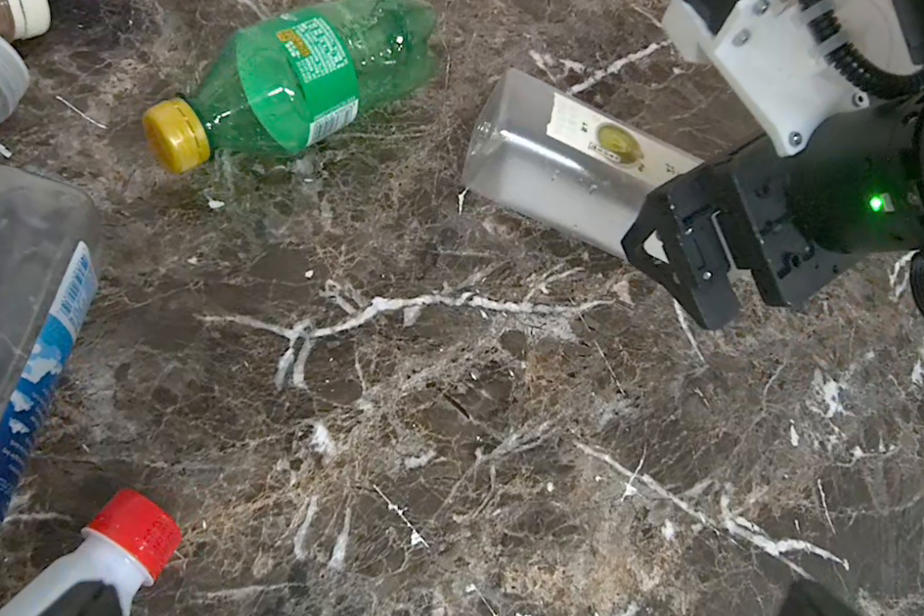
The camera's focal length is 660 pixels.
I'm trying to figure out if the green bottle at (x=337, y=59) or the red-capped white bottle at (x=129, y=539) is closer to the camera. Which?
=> The red-capped white bottle
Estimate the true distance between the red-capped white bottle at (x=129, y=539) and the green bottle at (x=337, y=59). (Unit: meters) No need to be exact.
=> 0.21 m
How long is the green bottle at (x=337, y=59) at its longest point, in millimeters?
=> 159 mm
